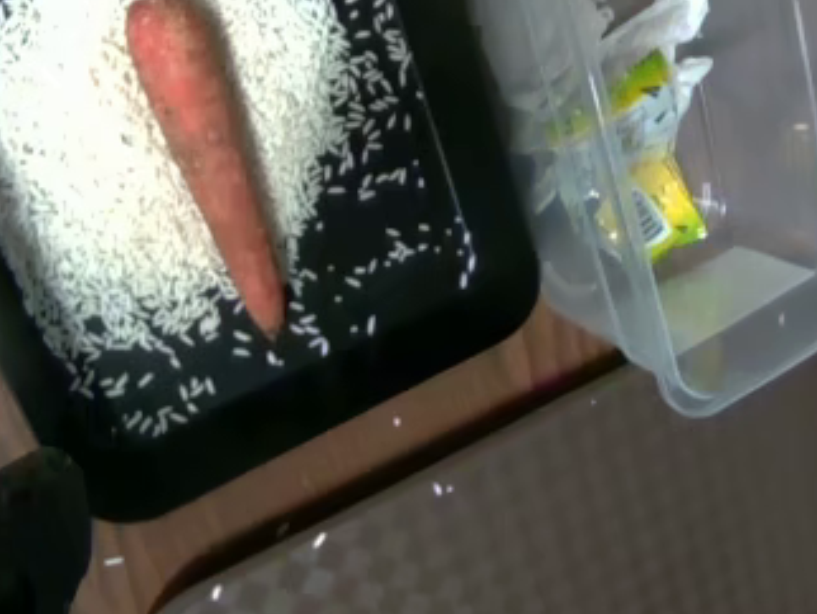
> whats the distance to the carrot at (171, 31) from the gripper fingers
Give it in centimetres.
21.5 cm
